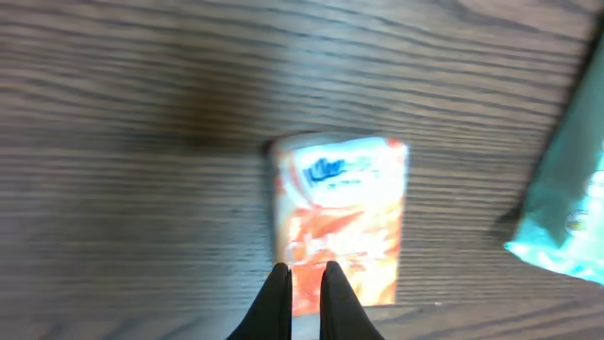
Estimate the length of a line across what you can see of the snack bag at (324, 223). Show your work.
True span ~ 5.7 cm
Edge pixels: (276, 225), (401, 221)
Span in pixels = sqrt((401 - 276)**2 + (225 - 221)**2) = 125 px
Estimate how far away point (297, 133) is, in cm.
13.5
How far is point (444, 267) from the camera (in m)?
0.169
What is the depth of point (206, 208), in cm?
13.8
